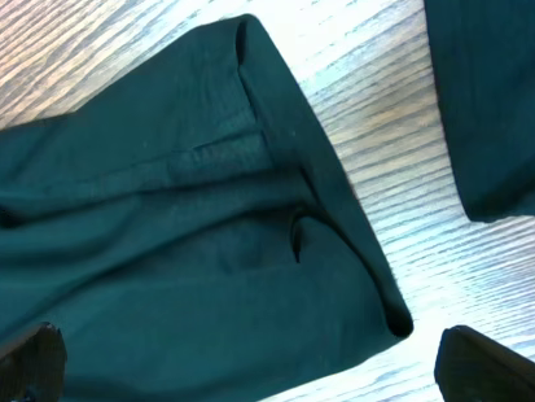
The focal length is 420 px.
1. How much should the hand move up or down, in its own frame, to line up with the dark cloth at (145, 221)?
down by 59 mm
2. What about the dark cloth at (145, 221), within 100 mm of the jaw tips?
no
